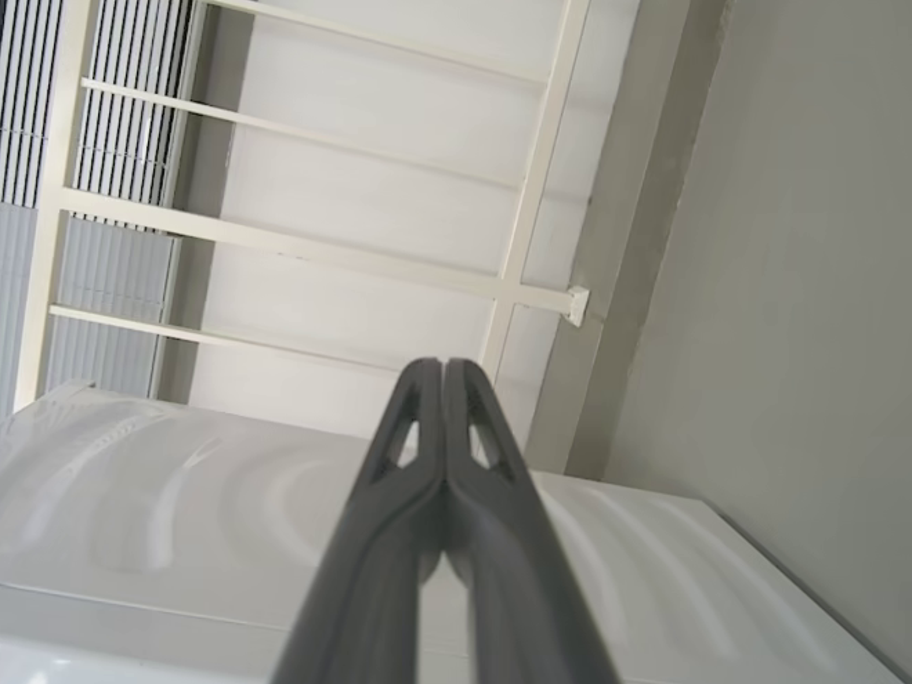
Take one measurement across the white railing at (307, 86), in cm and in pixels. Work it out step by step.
True size ~ 82.3 cm
Endpoints: (56, 60), (563, 114)
Apparent size = sqrt((563 - 56)**2 + (114 - 60)**2) = 510 px
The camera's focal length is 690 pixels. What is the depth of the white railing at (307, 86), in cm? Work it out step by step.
Depth = focal length * true size / apparent size = 690 * 82.3 / 510 = 111.3 cm
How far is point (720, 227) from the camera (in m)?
1.00
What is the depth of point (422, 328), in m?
1.24
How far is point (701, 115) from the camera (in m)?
1.10
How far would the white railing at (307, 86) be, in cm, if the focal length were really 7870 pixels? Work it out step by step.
Depth = focal length * true size / apparent size = 7870 * 82.3 / 510 = 1270.0 cm
